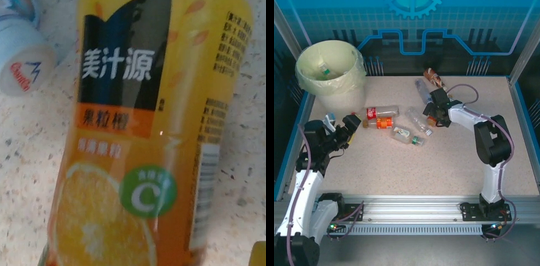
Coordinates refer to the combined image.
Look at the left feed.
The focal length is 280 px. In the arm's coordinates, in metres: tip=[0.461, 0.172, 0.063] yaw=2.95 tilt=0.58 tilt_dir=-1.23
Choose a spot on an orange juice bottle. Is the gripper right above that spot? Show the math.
Orange juice bottle: pixel (136, 158)
Going straight down, the gripper lands at: (120, 256)
Offset right in the picture ≈ 0.009 m
Offset up in the picture ≈ 0.033 m
Picture right, in the arm's axes = (cos(yaw), sin(yaw)) = (cos(2.95), sin(2.95)) = (-0.982, 0.190)
Picture up, in the arm's axes = (-sin(yaw), cos(yaw)) = (-0.190, -0.982)
Move = offset right × picture right + offset up × picture up = 0.009 × (-0.982, 0.190) + 0.033 × (-0.190, -0.982) = (-0.015, -0.031) m
New position = tip + move = (0.461, 0.172) + (-0.015, -0.031) = (0.446, 0.141) m
Distance to move = √((-0.015)² + (-0.031)²) = 0.034 m
Lined up (within 0.02 m)? 0.034 ≥ 0.02, so no
